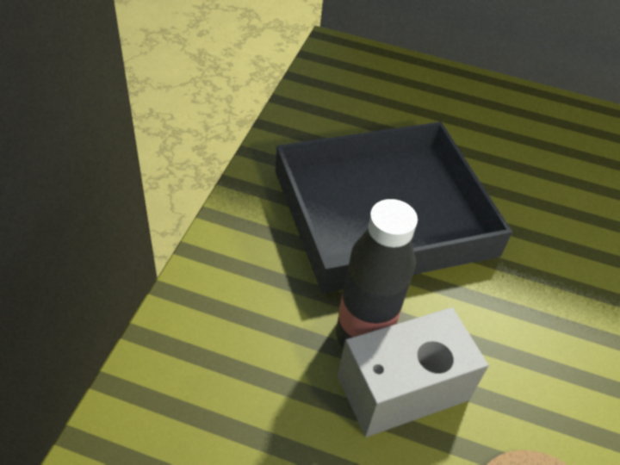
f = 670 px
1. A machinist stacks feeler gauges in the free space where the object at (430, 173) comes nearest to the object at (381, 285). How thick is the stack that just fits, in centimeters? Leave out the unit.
2.2
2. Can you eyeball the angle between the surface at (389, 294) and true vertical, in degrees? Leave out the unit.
0
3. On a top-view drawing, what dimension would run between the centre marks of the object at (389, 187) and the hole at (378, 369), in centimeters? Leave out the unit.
19.8
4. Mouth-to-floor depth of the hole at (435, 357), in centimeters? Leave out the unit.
3.4
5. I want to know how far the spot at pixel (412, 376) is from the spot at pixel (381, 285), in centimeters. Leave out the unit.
6.7
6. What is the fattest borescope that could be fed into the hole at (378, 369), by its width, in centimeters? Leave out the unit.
0.8
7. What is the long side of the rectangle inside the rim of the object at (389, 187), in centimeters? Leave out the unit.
16.4
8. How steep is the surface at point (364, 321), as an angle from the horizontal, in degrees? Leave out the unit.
90
